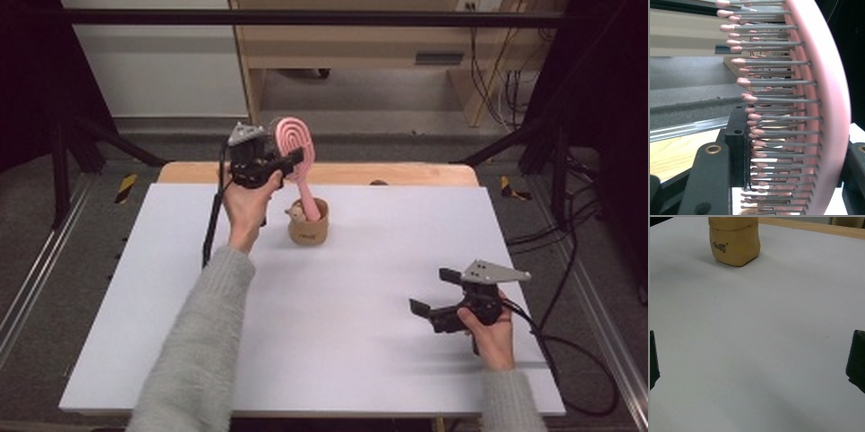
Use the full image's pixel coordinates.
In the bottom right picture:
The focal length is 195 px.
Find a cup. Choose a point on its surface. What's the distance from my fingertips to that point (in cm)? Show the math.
Where the fingertips would meet: pixel (749, 335), depth ≈ 11.2 cm
Cup: pixel (733, 240), depth ≈ 28.4 cm
Forward = object depth - fingertip depth = 28.4 - 11.2 = 17.2 cm
Right of the fingertips ≈ -1.0 cm
Down from the fingertips ≈ -12.9 cm
Straight-line distance = sqrt(forward^2 + right^2 + down^2) = sqrt(17.2^2 + (-1.0)^2 + (-12.9)^2) = 21.5 cm
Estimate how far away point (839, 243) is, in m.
0.319
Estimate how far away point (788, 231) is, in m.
0.387
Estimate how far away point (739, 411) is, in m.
0.151
